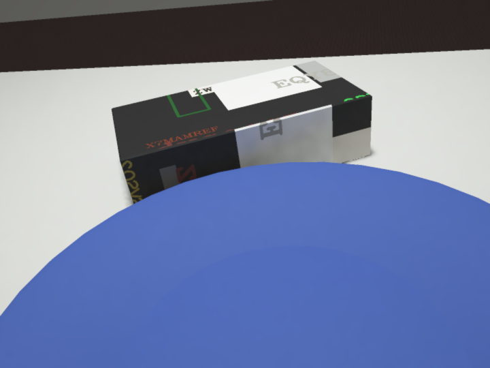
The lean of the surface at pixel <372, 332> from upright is 90 deg.
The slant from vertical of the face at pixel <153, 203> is 68 deg.
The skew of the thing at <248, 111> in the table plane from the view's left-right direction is 18 deg.
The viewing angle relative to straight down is 57 deg.
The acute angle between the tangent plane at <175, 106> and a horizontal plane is 0 deg.
